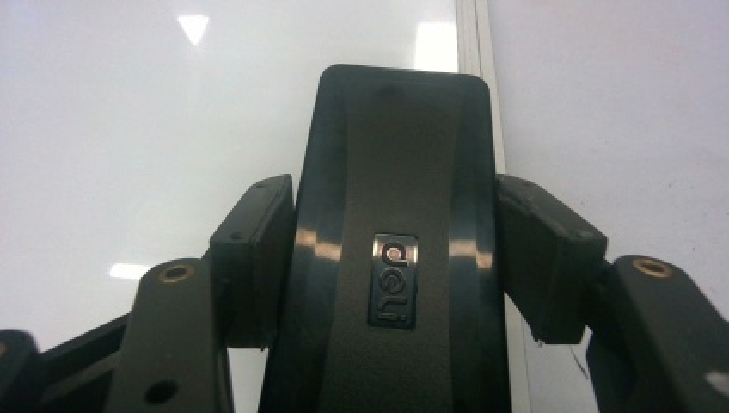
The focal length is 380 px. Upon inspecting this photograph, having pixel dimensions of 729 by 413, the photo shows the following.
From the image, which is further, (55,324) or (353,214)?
(55,324)

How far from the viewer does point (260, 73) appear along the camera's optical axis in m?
0.197

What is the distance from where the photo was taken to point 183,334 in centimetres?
5.4

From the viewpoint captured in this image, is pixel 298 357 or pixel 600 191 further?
pixel 600 191

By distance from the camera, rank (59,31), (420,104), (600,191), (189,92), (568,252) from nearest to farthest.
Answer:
(568,252) → (420,104) → (600,191) → (189,92) → (59,31)

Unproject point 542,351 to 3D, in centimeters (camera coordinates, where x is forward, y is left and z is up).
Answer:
(12.6, -6.1, -5.0)

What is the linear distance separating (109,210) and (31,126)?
0.074m

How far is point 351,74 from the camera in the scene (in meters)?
0.105

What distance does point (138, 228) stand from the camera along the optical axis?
15.6 cm

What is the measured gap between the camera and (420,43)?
20.0 cm

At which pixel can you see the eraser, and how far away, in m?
[396, 233], 0.084 m

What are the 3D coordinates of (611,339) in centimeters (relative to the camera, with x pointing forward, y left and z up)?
(6.5, -4.3, -2.3)

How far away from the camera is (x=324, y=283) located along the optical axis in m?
0.080

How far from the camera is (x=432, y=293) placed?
0.079m

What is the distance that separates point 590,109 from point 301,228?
16.5cm

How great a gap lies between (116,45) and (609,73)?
271mm

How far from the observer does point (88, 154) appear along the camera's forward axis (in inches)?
6.93

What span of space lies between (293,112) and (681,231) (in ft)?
0.570
